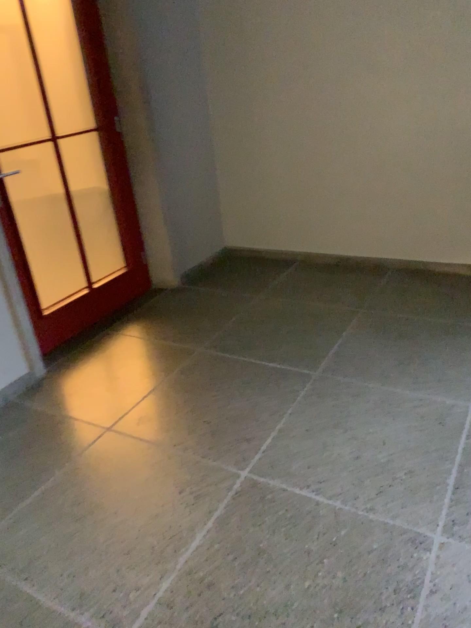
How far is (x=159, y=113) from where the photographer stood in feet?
10.9

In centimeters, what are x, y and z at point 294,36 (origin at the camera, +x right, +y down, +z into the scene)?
(38, -169, 324)

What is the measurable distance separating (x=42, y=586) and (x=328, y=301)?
2.17 meters

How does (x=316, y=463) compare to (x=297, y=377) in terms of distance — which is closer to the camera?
(x=316, y=463)

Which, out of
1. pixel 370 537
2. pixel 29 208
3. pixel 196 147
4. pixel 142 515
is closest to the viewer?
pixel 370 537

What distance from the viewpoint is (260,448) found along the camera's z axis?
202cm

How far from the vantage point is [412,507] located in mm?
1692

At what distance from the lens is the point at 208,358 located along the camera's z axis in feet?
8.85

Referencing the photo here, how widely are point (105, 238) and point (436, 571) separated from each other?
2564 millimetres

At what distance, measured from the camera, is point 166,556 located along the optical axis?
1.61 m

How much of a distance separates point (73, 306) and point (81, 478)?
1.36 metres

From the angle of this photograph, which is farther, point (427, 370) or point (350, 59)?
point (350, 59)

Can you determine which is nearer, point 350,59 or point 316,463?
point 316,463

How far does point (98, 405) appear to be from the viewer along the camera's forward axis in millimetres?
2396

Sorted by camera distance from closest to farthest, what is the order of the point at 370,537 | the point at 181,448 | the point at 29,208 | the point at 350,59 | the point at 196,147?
the point at 370,537 → the point at 181,448 → the point at 29,208 → the point at 350,59 → the point at 196,147

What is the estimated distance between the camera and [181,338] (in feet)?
9.58

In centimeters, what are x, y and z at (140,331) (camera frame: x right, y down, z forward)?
(-56, 14, 305)

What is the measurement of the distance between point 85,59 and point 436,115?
2.05 m

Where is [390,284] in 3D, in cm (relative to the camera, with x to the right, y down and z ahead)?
(99, -14, 330)

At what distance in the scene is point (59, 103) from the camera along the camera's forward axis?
278 cm

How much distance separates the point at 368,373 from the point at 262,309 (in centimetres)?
92

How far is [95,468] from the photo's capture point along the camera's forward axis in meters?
2.00

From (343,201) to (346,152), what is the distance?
325mm
